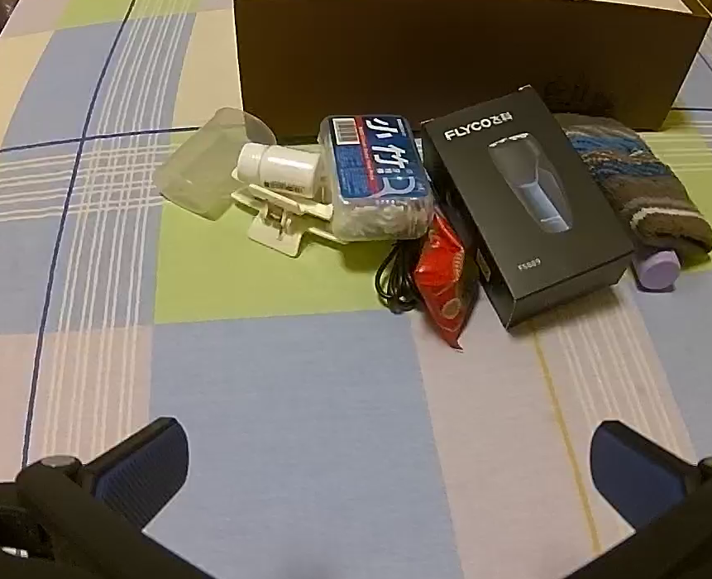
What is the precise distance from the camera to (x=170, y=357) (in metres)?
0.331

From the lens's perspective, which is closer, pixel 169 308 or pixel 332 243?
pixel 169 308

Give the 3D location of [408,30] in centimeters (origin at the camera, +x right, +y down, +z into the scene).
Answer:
(3.2, -16.4, 36.6)

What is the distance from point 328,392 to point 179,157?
189mm

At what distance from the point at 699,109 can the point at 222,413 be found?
1.564 feet

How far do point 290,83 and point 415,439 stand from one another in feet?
0.787

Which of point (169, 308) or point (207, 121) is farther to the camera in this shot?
point (207, 121)

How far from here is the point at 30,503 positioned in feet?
0.270

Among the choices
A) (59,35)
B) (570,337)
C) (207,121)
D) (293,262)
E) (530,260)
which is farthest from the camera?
(59,35)

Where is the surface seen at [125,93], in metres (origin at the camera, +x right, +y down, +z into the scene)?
(-0.191, -0.159, 0.464)

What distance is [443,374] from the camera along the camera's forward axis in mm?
327

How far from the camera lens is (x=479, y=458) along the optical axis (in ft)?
0.974

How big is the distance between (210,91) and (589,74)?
292 mm

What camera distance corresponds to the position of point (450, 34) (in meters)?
0.372

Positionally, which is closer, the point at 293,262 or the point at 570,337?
the point at 570,337

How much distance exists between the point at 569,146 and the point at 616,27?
116mm

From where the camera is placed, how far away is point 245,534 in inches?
10.71

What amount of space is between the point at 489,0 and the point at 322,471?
293 mm

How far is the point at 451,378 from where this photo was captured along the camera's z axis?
325mm

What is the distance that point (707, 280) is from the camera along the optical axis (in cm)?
37.0

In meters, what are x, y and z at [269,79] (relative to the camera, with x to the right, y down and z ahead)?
(-0.058, -0.137, 0.386)

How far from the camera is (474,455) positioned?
0.298 m

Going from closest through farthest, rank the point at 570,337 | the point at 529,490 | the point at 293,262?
the point at 529,490, the point at 570,337, the point at 293,262
